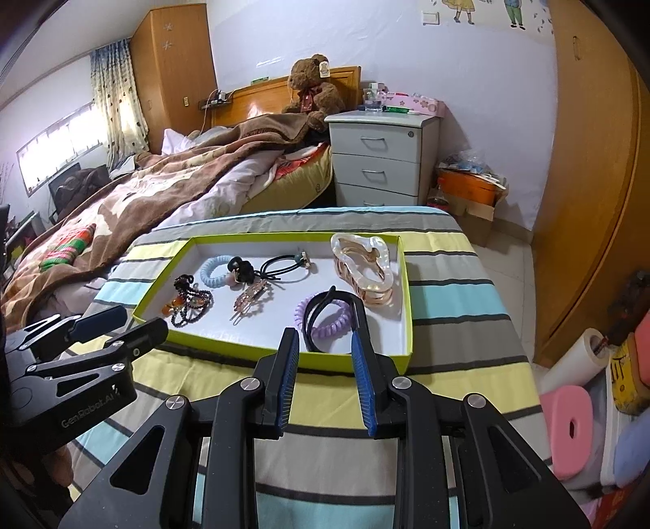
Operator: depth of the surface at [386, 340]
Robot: 20.8 cm
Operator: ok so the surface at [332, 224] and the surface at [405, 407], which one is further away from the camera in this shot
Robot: the surface at [332, 224]
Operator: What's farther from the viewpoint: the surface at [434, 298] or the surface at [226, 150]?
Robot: the surface at [226, 150]
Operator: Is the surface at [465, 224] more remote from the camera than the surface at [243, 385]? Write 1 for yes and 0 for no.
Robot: 1
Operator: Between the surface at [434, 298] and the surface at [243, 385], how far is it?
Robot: 21.3 cm
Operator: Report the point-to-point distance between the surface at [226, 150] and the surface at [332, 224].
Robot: 91.3 cm
